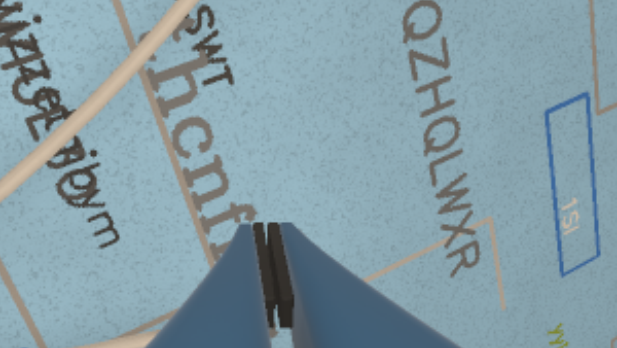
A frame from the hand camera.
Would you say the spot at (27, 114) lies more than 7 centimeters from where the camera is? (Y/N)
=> Y
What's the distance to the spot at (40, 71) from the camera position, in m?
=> about 0.127 meters
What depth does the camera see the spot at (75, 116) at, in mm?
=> about 130 millimeters
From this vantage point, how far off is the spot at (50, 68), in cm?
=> about 12.8 centimeters
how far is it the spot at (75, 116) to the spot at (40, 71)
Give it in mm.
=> about 16 millimeters
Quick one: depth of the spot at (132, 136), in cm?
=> about 14.3 centimeters
